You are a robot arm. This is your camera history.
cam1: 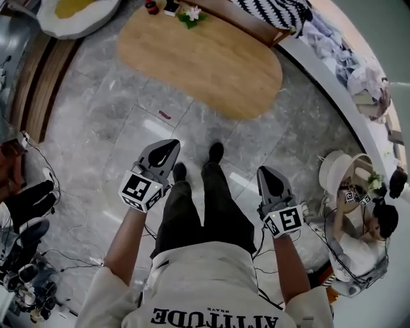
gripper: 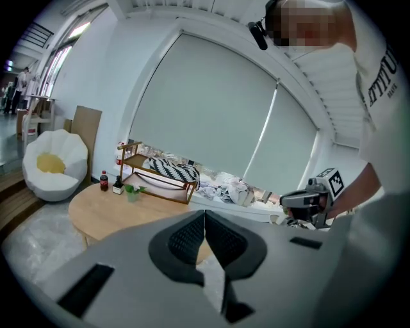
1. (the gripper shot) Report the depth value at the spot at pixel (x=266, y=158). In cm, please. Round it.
141
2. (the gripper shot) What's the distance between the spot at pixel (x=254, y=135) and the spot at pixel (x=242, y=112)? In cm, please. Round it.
36
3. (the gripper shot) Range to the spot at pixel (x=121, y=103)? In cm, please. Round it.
77
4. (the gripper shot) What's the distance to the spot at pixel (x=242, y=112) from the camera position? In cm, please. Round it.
119
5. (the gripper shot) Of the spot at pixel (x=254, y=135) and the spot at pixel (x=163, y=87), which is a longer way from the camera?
spot at pixel (x=254, y=135)
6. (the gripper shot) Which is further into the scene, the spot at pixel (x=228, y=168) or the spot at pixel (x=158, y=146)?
spot at pixel (x=228, y=168)
